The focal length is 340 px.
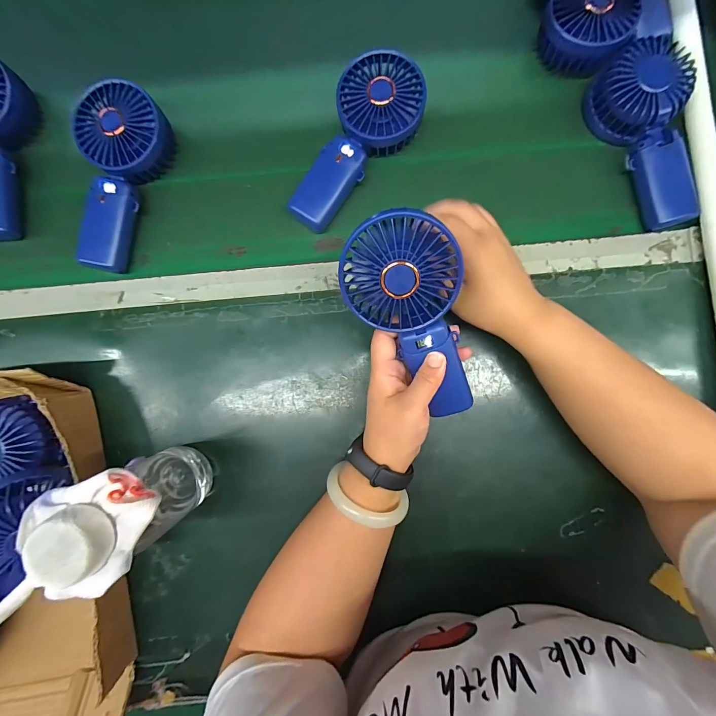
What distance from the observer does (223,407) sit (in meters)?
0.35

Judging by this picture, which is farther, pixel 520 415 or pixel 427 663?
pixel 520 415

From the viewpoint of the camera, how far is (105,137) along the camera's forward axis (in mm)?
333

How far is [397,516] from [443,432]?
3.83 inches

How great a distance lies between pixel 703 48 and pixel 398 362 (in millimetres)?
437

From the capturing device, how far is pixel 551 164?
37.3cm

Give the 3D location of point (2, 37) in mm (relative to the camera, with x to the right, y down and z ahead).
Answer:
(-450, -405, 425)

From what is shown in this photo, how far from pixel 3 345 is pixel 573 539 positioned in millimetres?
623

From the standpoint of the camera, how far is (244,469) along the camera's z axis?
0.35 metres

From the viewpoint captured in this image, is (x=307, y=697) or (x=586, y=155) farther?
(x=586, y=155)

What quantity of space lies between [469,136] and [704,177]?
0.23 meters

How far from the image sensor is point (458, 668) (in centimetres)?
20.7

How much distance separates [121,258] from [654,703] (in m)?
0.52

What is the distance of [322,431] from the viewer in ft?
1.13

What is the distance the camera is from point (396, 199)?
385 mm

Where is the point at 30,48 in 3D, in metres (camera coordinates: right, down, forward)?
(-0.422, -0.398, 0.432)

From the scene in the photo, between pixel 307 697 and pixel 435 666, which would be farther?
pixel 307 697

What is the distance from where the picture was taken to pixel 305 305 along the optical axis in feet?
1.14

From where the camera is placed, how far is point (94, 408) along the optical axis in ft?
1.12

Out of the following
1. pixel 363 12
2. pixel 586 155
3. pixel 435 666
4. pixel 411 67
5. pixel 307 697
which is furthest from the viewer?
pixel 363 12

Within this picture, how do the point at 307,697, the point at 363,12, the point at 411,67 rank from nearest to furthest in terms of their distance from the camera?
1. the point at 307,697
2. the point at 411,67
3. the point at 363,12

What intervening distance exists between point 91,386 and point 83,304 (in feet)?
0.28

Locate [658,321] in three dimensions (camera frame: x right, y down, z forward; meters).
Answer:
(0.306, -0.037, 0.341)
